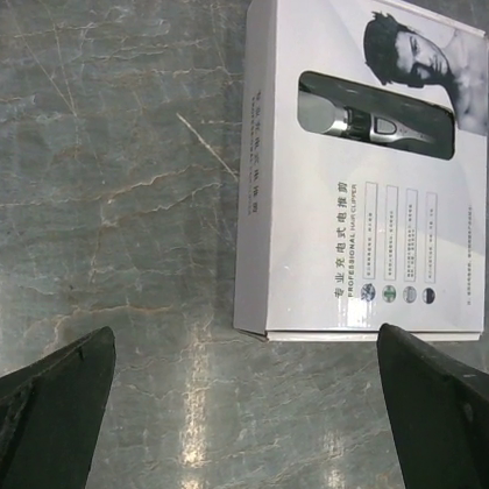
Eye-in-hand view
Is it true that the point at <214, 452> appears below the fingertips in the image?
Yes.
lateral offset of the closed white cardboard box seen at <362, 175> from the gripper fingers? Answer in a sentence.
Laterally, the closed white cardboard box seen at <362, 175> lies away from the gripper tips by 8.6 cm to the right.
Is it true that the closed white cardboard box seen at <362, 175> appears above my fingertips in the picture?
Yes.
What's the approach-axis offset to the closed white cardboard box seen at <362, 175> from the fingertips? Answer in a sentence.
In the pointing direction, the distance still to close between the jaws and the closed white cardboard box seen at <362, 175> is 20.0 cm.
